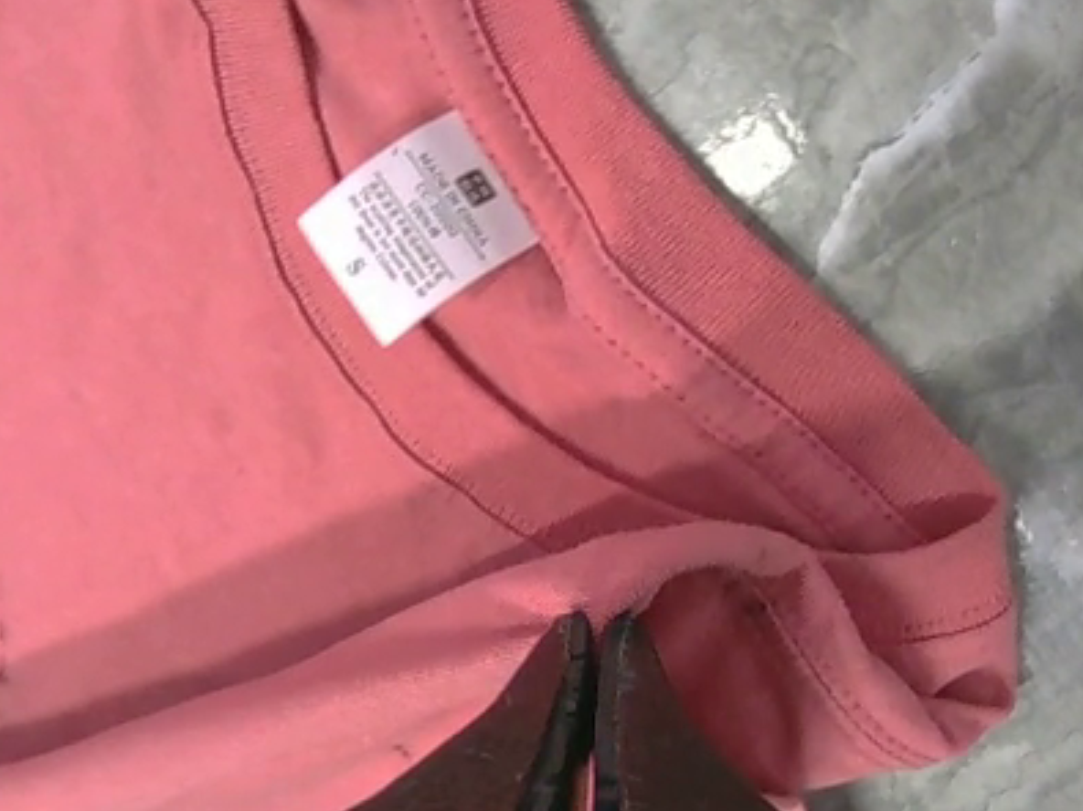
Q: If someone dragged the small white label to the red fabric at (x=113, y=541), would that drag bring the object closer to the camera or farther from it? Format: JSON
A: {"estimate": "farther"}
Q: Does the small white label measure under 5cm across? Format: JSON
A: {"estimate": true}
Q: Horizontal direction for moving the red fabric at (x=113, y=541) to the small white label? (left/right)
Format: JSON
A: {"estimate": "right"}
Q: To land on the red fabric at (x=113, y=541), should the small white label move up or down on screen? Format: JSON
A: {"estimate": "down"}
